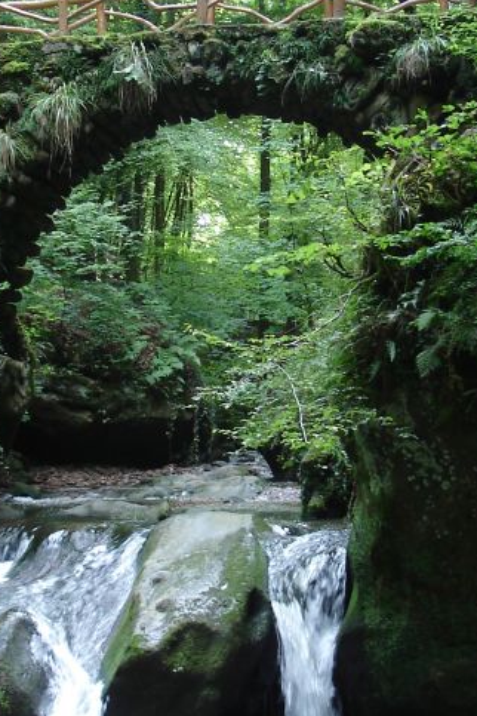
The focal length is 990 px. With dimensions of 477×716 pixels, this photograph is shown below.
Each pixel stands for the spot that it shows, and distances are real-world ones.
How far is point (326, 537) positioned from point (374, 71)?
4.91 m

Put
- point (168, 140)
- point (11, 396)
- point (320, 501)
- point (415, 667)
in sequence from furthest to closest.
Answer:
point (168, 140), point (11, 396), point (320, 501), point (415, 667)

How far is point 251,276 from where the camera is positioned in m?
18.0

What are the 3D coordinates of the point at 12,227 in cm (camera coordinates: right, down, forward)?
(-258, -149, 1127)

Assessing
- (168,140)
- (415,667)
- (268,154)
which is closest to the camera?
(415,667)

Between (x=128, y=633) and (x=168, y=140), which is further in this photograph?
(x=168, y=140)

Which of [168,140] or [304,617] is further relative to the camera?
[168,140]

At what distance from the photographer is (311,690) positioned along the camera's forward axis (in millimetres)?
6513

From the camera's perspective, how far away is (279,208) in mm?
17093

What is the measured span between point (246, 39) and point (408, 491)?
630 centimetres

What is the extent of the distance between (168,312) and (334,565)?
9.67 m

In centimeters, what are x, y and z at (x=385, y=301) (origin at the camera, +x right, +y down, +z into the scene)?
(92, -35, 616)

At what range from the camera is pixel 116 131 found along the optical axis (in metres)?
11.0

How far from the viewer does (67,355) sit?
14400mm

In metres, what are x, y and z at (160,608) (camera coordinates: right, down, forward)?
(-0.49, 1.58, 6.21)

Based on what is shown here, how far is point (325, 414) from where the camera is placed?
642cm

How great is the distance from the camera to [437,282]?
582 centimetres

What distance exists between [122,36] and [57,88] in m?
0.91

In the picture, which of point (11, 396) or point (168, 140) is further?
point (168, 140)

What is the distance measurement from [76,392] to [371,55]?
642cm

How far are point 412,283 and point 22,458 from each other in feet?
29.1

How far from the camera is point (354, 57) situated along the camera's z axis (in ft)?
33.4

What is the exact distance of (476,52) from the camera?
9.42 m
